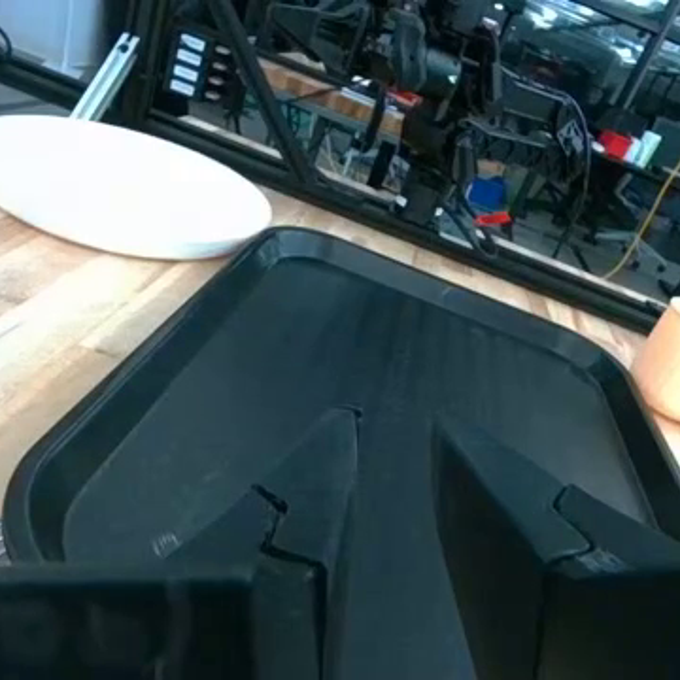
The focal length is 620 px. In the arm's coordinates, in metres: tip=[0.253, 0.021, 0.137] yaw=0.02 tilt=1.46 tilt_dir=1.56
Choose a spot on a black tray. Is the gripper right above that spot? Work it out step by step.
Black tray: pixel (371, 359)
Where the gripper would land: below the image
Gap right in the image: about 0.047 m
Gap up in the image: about 0.304 m
Image right, in the arm's axes = (cos(yaw), sin(yaw)) = (cos(0.02), sin(0.02)) = (1.000, 0.020)
Image up, in the arm's axes = (-sin(yaw), cos(yaw)) = (-0.020, 1.000)
Move = gap right * image right + gap up * image up = 0.047 * (1.000, 0.020) + 0.304 * (-0.020, 1.000) = (0.041, 0.305) m
New position = tip + move = (0.253, 0.021) + (0.041, 0.305) = (0.294, 0.326) m
Distance to move = sqrt(0.041^2 + 0.305^2) = 0.308 m
Lined up (within 0.02 m)? 0.308 >= 0.02, so no
